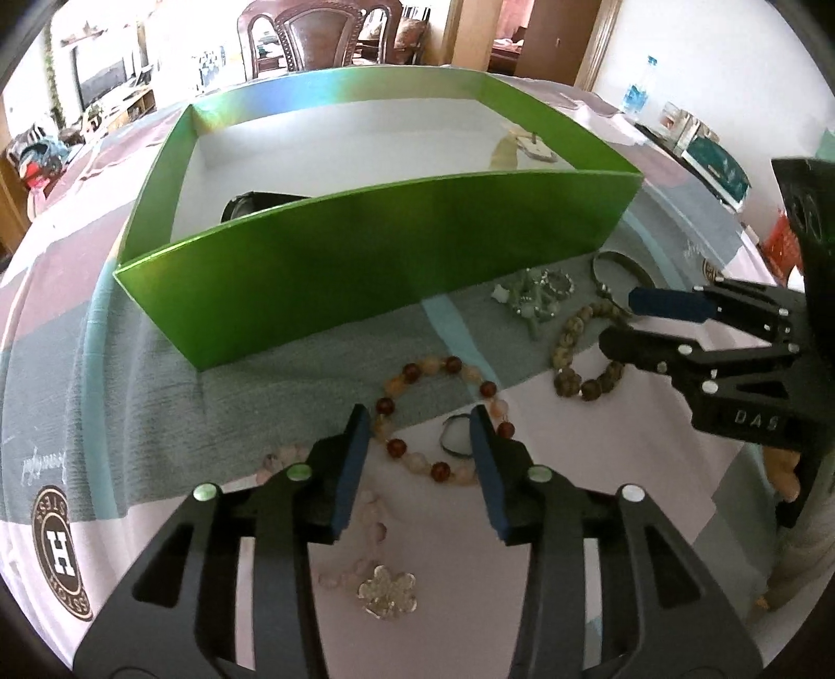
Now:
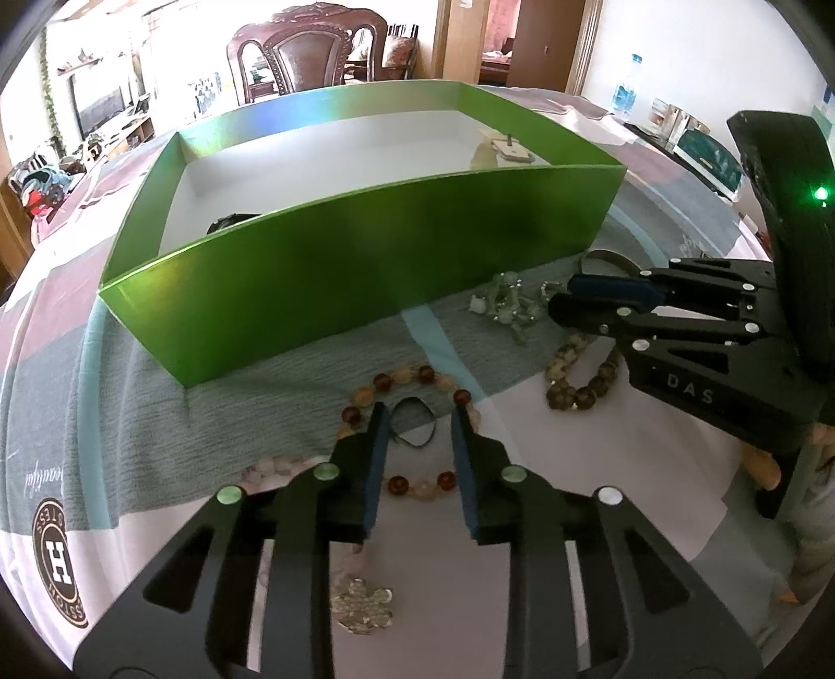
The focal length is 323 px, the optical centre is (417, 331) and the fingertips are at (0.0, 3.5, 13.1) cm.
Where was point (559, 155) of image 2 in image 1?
[582, 158]
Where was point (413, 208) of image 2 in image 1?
[435, 204]
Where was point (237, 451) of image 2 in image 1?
[251, 440]
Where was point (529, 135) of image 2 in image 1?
[553, 134]
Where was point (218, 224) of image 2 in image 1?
[235, 203]
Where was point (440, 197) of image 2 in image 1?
[463, 196]
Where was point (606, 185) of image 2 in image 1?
[624, 191]
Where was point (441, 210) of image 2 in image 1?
[463, 208]
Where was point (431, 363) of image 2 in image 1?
[455, 354]
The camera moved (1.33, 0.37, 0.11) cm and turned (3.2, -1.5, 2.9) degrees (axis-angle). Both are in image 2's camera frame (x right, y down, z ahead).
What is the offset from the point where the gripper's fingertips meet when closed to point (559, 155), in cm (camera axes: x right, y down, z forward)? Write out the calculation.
Match in image 1: (582, 158)
Lens distortion: too large to triangulate
Depth by eye: about 19.8 cm
Right of the camera: about 10.6 cm
Down from the camera: about -13.1 cm
From the fingertips = (right, down, depth) - fingertips = (10.6, -13.1, 19.8) - (0.0, 3.5, 13.1) = (10.6, -16.6, 6.7) cm
Between the fingers? no
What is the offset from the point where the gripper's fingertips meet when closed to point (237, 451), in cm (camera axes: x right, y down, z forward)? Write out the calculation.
Match in image 1: (251, 440)
Lens distortion: too large to triangulate
Depth by eye: about 11.2 cm
Right of the camera: about -7.5 cm
Down from the camera: about 5.0 cm
From the fingertips = (right, down, depth) - fingertips = (-7.5, 5.0, 11.2) - (0.0, 3.5, 13.1) = (-7.5, 1.5, -1.9) cm
Between the fingers? no
